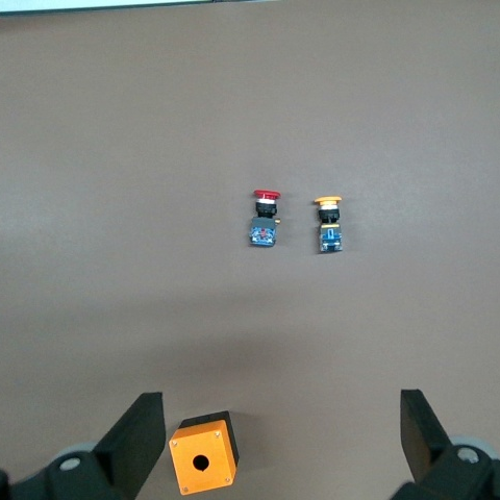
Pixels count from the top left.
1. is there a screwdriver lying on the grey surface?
No, there's no screwdriver in view.
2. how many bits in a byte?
8 bits
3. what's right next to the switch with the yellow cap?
The switch with the red cap is next to it.
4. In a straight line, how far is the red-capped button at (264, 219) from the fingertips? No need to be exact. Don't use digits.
Four hundred sixteen millimetres.
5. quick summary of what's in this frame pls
A wrist-camera view of a plain grey surface with two push-button switches, an orange and black box with a round hole, and dark gripper fingers at the bottom edge.
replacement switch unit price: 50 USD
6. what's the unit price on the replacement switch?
50 USD
